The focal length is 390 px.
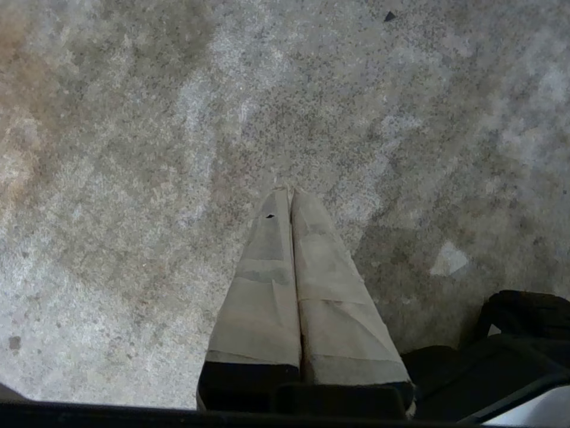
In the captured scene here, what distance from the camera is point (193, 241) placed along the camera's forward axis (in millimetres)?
514

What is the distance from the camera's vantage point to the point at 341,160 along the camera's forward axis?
51.0 cm

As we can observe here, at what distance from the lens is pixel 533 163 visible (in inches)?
20.70

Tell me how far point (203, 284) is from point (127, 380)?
0.19m

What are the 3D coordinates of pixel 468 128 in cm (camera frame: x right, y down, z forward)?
(23.1, -10.8, 51.3)

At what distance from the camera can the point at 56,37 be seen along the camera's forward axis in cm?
46.2

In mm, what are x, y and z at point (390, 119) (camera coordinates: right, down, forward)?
(132, -119, 505)

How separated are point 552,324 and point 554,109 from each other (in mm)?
266

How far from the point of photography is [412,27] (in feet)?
1.60

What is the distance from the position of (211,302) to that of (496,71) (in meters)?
0.47

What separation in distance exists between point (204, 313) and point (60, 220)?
0.23 meters

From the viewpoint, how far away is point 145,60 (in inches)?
18.66

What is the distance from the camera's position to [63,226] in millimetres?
499

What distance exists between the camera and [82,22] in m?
0.46

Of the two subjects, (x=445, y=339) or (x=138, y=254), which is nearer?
(x=138, y=254)

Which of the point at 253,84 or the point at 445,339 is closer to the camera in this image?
the point at 253,84

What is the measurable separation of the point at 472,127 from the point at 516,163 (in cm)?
7.6

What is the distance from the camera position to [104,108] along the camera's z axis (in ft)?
1.57

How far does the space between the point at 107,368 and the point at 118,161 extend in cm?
30.1

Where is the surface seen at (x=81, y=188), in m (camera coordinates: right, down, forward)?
(-0.273, -0.034, 0.492)
